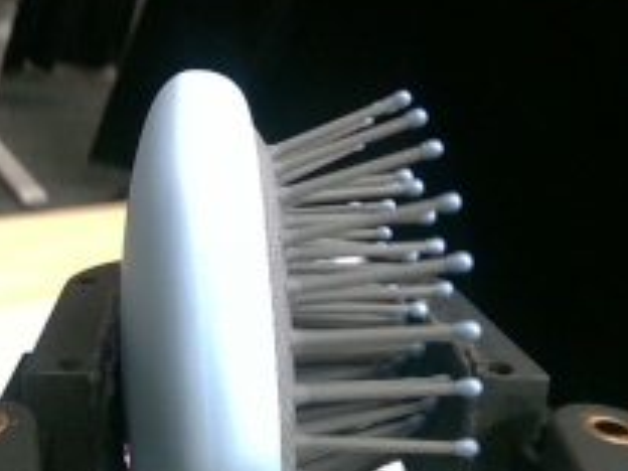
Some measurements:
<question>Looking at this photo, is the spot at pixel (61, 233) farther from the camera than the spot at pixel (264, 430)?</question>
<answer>Yep</answer>
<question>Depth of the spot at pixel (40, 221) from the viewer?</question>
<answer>17.0 in</answer>
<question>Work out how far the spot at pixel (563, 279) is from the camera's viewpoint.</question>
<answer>49.6 in</answer>
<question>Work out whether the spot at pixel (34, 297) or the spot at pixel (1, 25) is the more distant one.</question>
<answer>The spot at pixel (1, 25)</answer>
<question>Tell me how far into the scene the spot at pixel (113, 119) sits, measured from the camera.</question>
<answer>61.9 in</answer>
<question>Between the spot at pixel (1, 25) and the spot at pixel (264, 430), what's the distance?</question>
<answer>68.2 in</answer>
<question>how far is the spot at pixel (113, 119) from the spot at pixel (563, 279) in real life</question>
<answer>41.2 in</answer>
